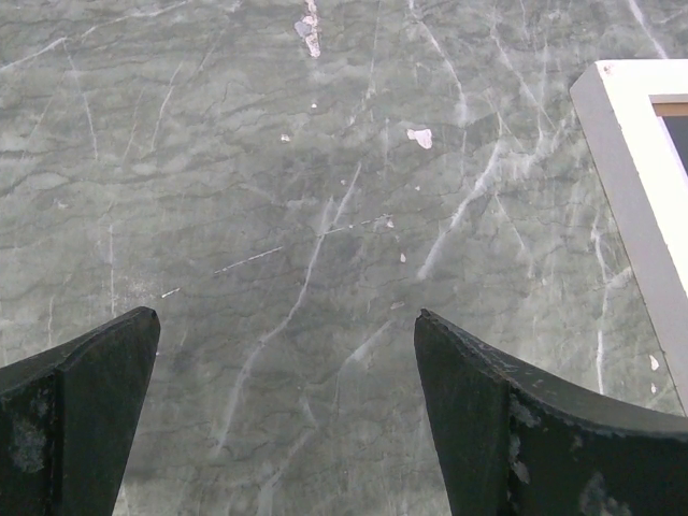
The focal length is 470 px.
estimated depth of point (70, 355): 3.7 inches.
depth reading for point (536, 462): 2.9 inches.
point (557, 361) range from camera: 7.6 inches.
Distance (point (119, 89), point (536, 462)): 8.4 inches.
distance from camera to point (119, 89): 8.0 inches.
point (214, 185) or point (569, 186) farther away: Point (569, 186).
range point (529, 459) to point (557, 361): 5.1 inches.
